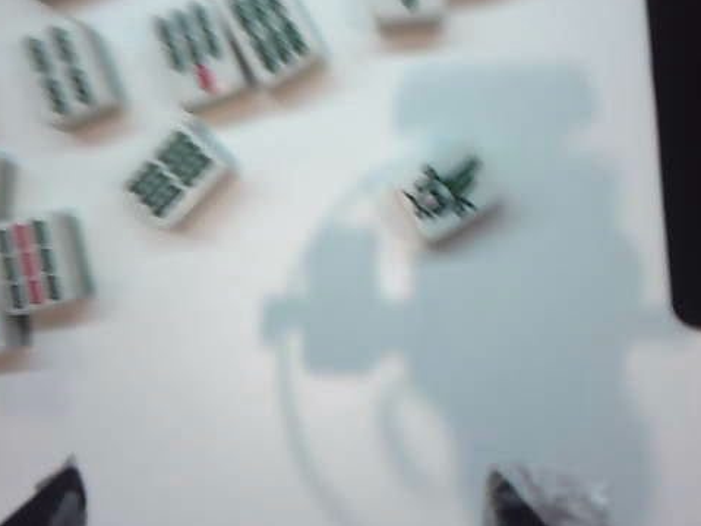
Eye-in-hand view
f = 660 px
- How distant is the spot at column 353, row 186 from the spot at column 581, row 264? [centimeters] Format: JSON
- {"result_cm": 11.4}
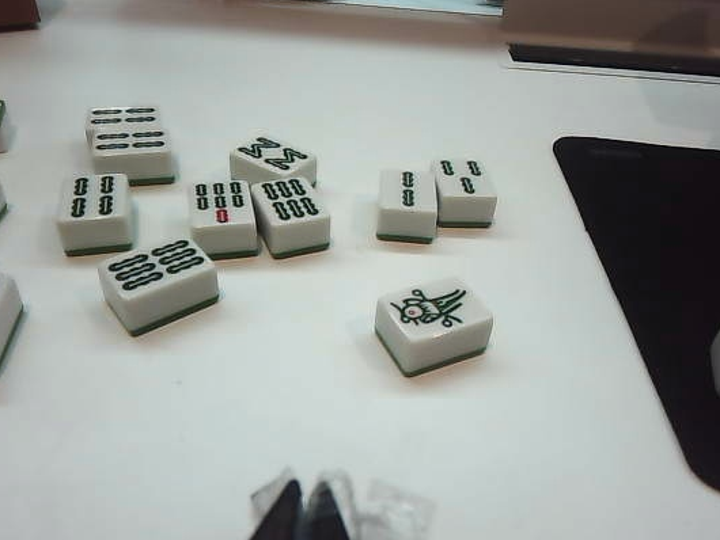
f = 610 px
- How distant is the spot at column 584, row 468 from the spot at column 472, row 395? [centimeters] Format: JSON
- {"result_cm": 5.1}
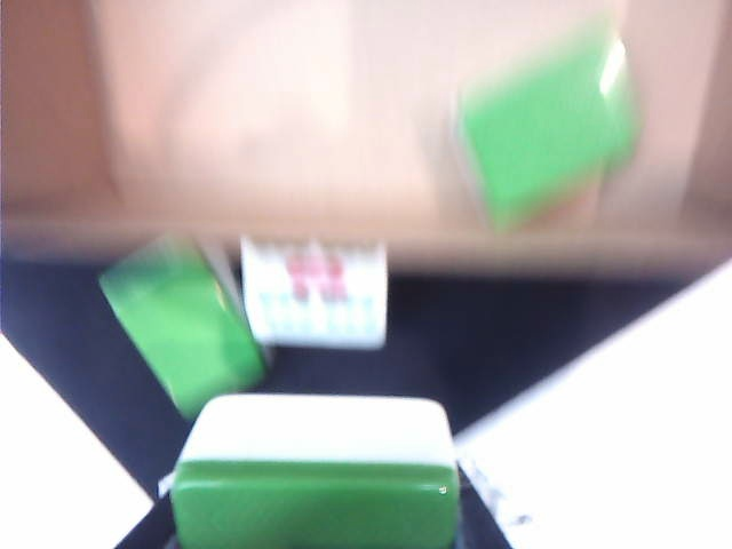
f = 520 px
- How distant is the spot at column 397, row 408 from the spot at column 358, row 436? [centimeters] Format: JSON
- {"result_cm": 1.0}
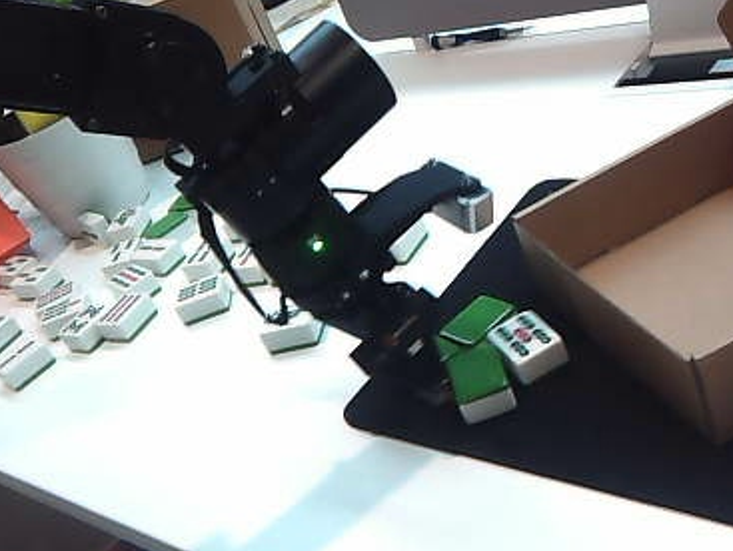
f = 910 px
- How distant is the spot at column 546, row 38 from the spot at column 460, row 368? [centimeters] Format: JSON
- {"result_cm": 56.8}
